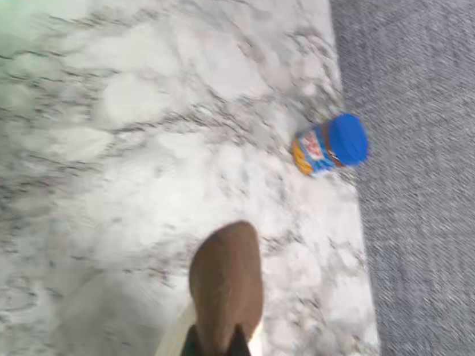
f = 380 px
<question>I'd like the real length of the blue-lidded jar, please. (Unit: inches)</question>
<answer>3.4</answer>
<question>Estimate depth: the blue-lidded jar. (Unit: inches)</question>
<answer>17.4</answer>
